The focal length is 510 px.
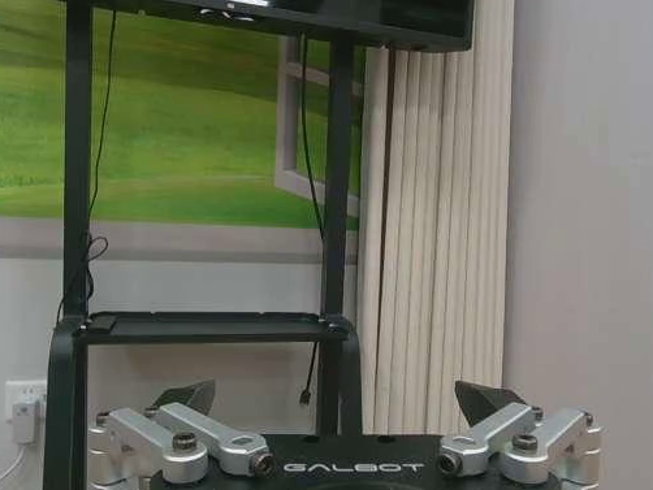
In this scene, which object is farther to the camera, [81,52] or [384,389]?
[384,389]

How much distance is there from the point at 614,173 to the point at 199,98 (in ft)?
2.787

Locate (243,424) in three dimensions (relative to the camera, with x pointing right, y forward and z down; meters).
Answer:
(-0.193, 1.152, 0.419)

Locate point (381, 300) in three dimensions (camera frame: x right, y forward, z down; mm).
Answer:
(121, 1114, 124)

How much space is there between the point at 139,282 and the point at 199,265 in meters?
0.131

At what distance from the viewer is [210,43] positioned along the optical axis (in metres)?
1.105

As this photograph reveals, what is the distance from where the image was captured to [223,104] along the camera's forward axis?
44.00 inches

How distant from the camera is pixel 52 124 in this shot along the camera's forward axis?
3.291ft

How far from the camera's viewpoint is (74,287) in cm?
91.0

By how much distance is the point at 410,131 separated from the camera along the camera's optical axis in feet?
3.695

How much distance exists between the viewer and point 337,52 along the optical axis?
3.477 feet

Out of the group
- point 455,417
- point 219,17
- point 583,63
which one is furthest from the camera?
point 455,417

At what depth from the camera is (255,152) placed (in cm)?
114.5

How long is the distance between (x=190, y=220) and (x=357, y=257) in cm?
39.8

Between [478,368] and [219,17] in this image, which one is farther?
[478,368]

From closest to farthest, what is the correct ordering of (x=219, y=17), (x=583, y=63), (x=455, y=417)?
(x=219, y=17), (x=583, y=63), (x=455, y=417)

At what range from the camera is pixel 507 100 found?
1198mm

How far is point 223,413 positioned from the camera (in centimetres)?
113.4

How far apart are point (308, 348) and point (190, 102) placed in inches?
24.33

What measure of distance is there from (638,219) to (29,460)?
1.282 meters

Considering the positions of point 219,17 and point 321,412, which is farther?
point 321,412

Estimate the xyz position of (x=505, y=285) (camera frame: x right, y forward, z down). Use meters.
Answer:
(0.435, 1.242, 0.099)

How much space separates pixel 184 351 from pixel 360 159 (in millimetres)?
598
